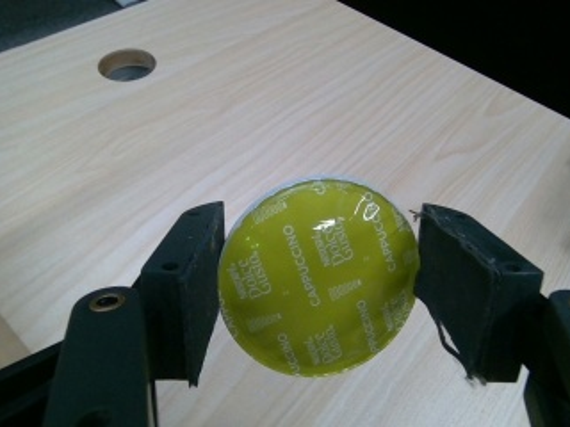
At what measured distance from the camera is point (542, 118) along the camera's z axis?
35.7cm

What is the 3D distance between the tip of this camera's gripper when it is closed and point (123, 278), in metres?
0.160

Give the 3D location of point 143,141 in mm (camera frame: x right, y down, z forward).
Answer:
(-108, -55, 296)

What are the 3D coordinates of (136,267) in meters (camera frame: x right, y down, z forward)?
(-0.089, 0.033, 0.234)

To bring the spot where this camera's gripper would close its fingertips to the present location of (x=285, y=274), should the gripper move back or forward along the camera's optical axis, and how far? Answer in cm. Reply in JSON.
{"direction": "back", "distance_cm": 2.6}

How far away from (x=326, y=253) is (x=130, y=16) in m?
0.416

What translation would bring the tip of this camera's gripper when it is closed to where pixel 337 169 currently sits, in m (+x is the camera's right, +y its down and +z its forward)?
(0.029, -0.041, 0.180)

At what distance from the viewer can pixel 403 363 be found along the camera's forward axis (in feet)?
0.693

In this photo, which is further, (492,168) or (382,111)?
(382,111)

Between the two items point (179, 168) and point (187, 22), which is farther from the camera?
point (187, 22)

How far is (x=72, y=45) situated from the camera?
364 mm

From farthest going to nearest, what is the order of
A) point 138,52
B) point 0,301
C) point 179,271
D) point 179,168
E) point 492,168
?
point 138,52 → point 492,168 → point 179,168 → point 0,301 → point 179,271

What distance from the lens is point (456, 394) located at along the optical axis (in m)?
0.204

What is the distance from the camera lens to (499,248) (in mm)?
75

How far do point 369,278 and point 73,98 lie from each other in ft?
1.048

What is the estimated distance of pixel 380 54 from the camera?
1.300 ft

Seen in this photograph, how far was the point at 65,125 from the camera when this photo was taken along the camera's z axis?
30.0cm

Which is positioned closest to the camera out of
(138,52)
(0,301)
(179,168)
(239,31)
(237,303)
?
(237,303)

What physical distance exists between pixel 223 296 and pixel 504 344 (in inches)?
2.37

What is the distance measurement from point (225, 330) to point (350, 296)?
0.144 m

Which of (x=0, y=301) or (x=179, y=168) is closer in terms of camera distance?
(x=0, y=301)

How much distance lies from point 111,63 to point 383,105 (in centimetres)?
25.3

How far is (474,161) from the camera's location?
314 millimetres

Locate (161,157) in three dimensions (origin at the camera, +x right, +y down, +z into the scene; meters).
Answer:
(-0.091, -0.041, 0.287)

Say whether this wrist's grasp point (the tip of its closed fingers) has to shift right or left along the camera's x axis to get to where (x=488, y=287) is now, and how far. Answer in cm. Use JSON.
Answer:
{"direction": "right", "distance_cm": 2.5}

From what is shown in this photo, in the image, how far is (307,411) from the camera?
0.635ft

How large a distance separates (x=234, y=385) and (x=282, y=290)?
13.4cm
